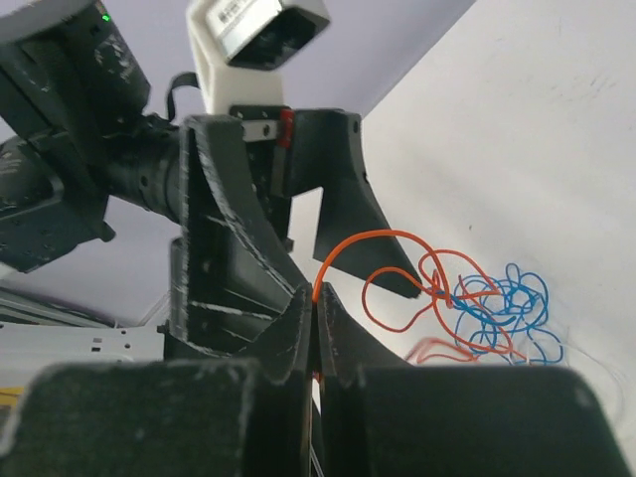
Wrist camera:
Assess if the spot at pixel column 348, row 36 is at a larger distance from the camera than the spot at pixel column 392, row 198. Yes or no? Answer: yes
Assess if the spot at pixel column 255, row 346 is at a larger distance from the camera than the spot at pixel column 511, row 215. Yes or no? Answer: no
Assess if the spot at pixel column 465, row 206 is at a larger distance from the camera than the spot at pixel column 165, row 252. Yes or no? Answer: no
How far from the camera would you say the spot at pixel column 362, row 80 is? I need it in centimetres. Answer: It's 67.6 cm away.
